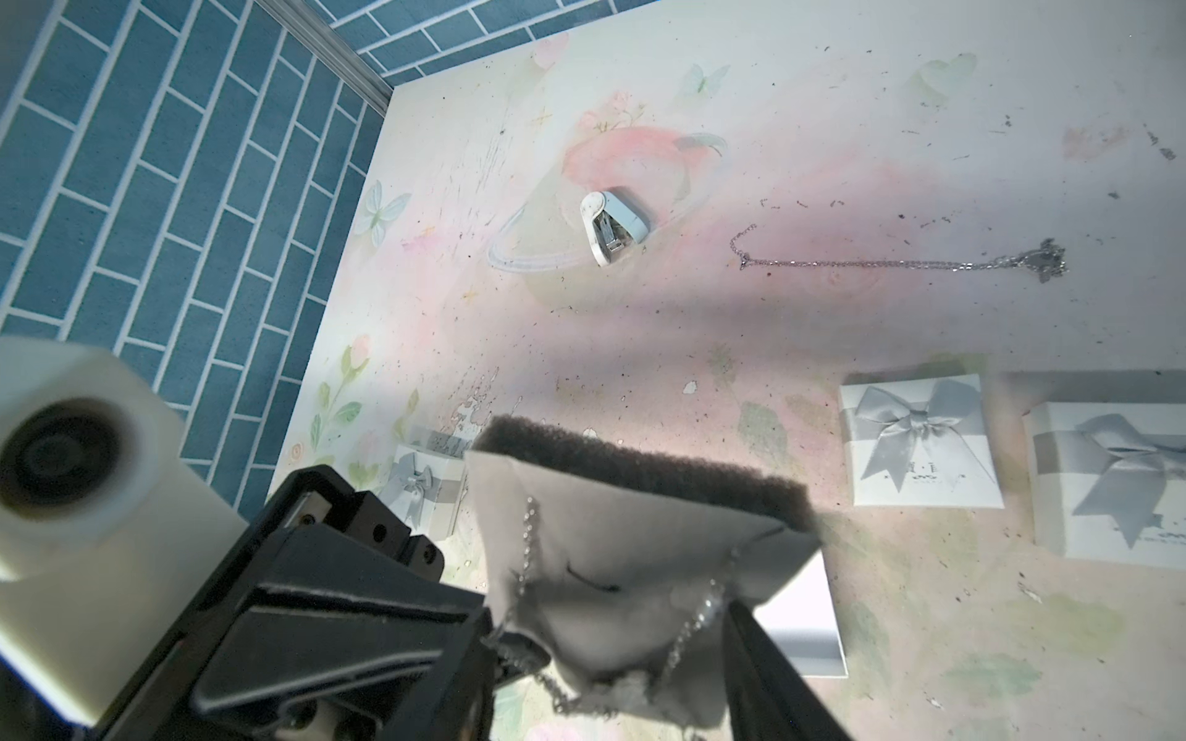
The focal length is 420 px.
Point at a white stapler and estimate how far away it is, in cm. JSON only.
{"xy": [613, 225], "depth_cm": 40.0}
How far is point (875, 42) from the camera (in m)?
0.350
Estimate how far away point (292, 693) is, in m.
0.097
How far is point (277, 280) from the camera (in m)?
0.610
